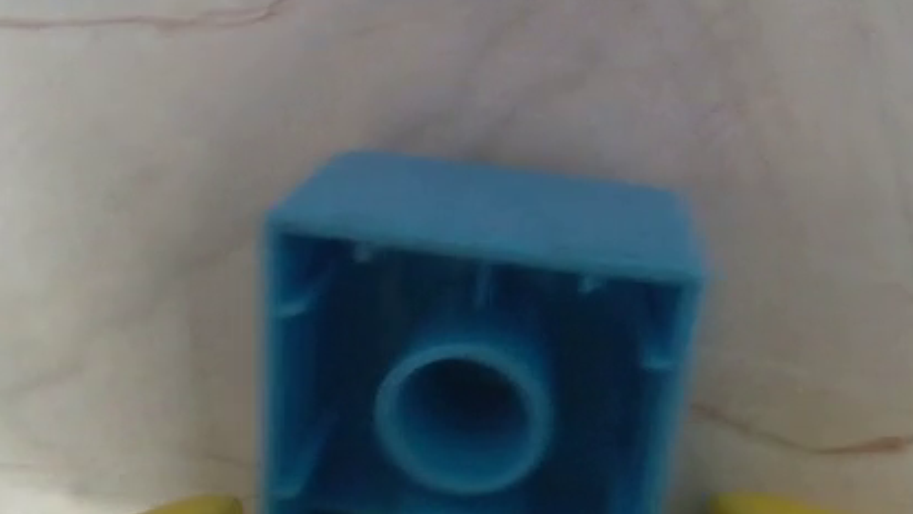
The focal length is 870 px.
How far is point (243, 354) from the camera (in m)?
0.093
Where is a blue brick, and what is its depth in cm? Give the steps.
Location: (479, 325)
Opposite edges: (268, 445), (669, 448)
Span in pixels = sqrt((669 - 268)^2 + (448 - 445)^2) = 401 px
Physical span: about 3.1 cm
Distance from the camera = focal length * physical span / span in pixels = 870 * 3.1 / 401 = 6.7 cm
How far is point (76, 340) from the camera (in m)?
0.096
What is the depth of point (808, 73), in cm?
7.6
